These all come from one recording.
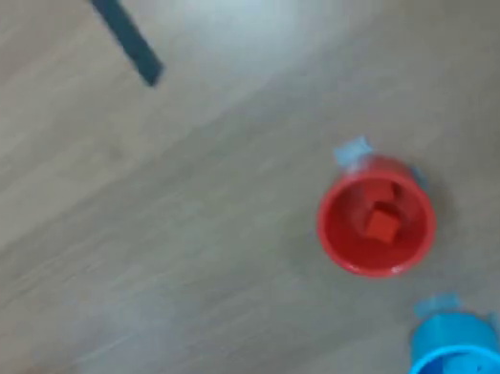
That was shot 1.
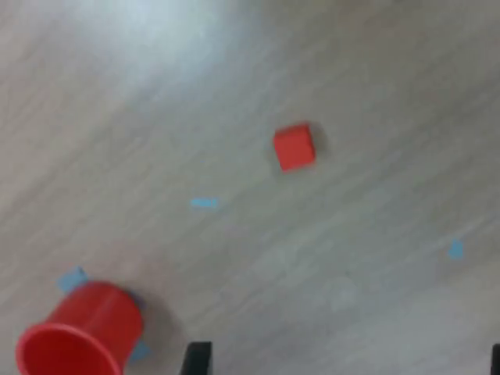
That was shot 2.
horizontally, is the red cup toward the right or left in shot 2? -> left
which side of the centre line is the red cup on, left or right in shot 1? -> right
